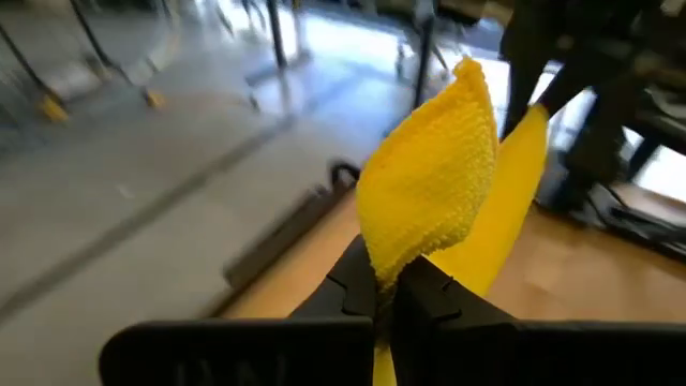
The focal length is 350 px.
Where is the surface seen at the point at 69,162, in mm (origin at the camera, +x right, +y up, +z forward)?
(-1749, 215, 2166)

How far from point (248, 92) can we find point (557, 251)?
8.840 feet

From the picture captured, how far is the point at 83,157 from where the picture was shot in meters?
2.204

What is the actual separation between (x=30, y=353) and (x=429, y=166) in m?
1.834

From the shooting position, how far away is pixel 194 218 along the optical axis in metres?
1.819

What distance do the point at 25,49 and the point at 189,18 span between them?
1.801 meters

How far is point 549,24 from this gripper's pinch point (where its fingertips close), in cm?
18.9

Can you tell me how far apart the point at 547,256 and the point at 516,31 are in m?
0.505

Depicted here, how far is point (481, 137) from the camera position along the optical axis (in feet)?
0.283

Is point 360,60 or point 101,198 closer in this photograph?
point 101,198

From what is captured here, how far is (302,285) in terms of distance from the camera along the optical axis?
1.829 feet

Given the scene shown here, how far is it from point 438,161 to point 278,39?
3292 millimetres

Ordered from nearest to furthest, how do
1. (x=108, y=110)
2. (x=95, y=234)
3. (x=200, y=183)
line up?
(x=95, y=234)
(x=200, y=183)
(x=108, y=110)

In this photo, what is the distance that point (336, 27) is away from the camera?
12.818 feet

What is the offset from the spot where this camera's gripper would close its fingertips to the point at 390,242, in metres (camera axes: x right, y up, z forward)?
(0.001, 0.007, -0.023)

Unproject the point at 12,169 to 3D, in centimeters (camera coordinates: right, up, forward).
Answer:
(-205.1, 16.3, 211.0)

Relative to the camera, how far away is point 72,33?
3045mm

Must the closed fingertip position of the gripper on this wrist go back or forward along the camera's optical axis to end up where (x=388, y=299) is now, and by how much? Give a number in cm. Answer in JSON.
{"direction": "back", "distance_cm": 2.5}

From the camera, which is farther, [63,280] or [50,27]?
[50,27]

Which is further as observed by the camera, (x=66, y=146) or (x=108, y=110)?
(x=108, y=110)

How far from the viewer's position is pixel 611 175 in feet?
1.897

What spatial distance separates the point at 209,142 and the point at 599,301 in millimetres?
2282

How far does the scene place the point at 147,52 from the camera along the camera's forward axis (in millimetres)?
3097

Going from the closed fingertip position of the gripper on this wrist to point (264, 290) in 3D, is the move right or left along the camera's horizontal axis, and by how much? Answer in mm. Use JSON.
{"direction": "left", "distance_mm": 140}

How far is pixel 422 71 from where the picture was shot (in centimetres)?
227.4

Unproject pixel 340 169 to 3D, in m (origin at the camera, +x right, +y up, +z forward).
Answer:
(-0.012, 0.057, 0.746)

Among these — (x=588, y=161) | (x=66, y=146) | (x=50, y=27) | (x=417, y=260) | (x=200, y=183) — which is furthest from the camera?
(x=50, y=27)
